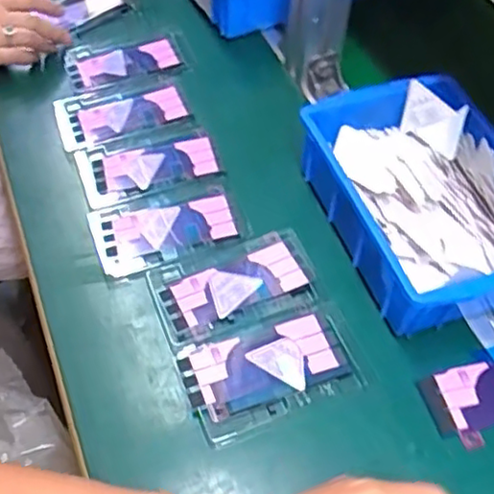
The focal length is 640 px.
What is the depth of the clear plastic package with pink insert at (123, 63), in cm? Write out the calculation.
Endpoints: (65, 73), (181, 54)
True span ≈ 12.2 cm
Apparent span = sqrt((181 - 65)^2 + (73 - 54)^2) = 118 px
Depth = focal length * true span / apparent span = 640 * 12.2 / 118 = 66.2 cm
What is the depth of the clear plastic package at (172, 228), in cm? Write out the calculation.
Endpoints: (94, 247), (237, 216)
True span ≈ 12.4 cm
Apparent span = sqrt((237 - 94)^2 + (247 - 216)^2) = 146 px
Depth = focal length * true span / apparent span = 640 * 12.4 / 146 = 54.4 cm
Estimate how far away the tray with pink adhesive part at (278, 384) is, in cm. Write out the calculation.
Endpoints: (188, 401), (340, 336)
True span ≈ 11.9 cm
Apparent span = sqrt((340 - 188)^2 + (401 - 336)^2) = 165 px
Depth = focal length * true span / apparent span = 640 * 11.9 / 165 = 46.2 cm
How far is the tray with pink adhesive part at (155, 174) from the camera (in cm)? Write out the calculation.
Endpoints: (81, 184), (212, 143)
True span ≈ 12.5 cm
Apparent span = sqrt((212 - 81)^2 + (184 - 143)^2) = 137 px
Depth = focal length * true span / apparent span = 640 * 12.5 / 137 = 58.4 cm
